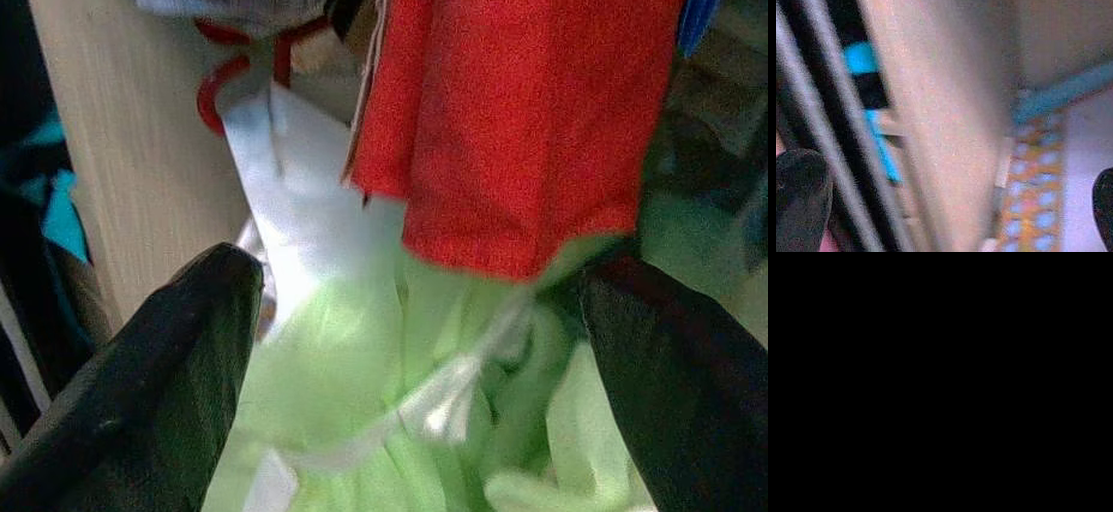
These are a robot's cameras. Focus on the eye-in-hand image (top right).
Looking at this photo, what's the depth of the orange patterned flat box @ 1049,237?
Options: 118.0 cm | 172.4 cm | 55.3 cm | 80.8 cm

55.3 cm

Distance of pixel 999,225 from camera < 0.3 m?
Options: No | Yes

No

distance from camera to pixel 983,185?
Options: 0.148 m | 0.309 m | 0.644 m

0.644 m

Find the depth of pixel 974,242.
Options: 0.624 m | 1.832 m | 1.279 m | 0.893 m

0.624 m

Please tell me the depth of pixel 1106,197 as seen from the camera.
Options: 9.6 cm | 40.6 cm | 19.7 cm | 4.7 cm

9.6 cm

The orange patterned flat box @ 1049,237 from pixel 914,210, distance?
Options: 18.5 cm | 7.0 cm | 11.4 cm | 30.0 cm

18.5 cm

